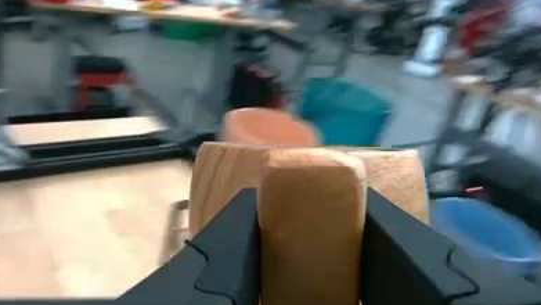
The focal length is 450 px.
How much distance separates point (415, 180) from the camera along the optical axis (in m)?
0.140

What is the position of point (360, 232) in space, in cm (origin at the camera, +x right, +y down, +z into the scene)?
(1.7, 1.5, 8.8)

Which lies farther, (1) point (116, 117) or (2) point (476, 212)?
(1) point (116, 117)

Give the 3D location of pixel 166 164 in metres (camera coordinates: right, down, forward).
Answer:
(-0.193, 0.021, 0.828)

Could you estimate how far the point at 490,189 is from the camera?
2334 millimetres

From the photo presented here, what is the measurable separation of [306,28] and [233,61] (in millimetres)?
970

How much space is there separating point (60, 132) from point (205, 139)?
269 mm

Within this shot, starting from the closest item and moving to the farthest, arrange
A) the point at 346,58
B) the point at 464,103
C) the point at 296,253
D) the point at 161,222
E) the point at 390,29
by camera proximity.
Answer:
the point at 296,253 < the point at 161,222 < the point at 464,103 < the point at 346,58 < the point at 390,29

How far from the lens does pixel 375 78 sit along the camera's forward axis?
5.279 meters

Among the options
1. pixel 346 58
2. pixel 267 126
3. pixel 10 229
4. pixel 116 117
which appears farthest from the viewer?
pixel 346 58

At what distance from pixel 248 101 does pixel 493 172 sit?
66.83 inches

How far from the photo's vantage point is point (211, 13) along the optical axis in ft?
9.294

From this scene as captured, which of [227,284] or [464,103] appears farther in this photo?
[464,103]

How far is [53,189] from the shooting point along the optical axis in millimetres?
672

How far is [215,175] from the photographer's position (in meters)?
0.155

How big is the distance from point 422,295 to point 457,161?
2.986 meters

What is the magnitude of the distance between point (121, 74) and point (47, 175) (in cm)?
221.3

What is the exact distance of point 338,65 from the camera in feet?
14.846

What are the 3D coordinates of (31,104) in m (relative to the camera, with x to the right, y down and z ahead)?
(-1.459, -0.292, 2.664)

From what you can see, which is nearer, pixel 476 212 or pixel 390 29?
pixel 476 212

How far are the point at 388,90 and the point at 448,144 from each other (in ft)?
7.777

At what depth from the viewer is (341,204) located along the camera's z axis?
0.087 metres

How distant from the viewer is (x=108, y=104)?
2.820 m
